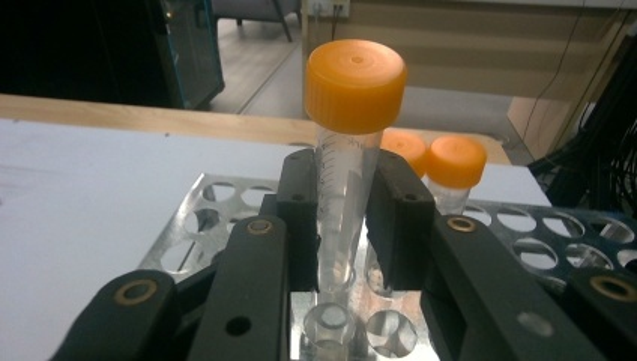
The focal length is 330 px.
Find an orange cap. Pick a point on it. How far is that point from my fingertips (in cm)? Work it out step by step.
Where the fingertips would meet: at (344, 199), depth ≈ 11.2 cm
Orange cap: at (355, 71), depth ≈ 5.5 cm
Forward = object depth - fingertip depth = 5.5 - 11.2 = -5.7 cm
Right of the fingertips ≈ -0.3 cm
Down from the fingertips ≈ -2.5 cm
Straight-line distance = √(forward² + right² + down²) = √((-5.7)² + (-0.3)² + (-2.5)²) = 6.2 cm
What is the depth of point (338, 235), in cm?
8.8
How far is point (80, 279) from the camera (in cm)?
22.3
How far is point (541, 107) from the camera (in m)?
1.59
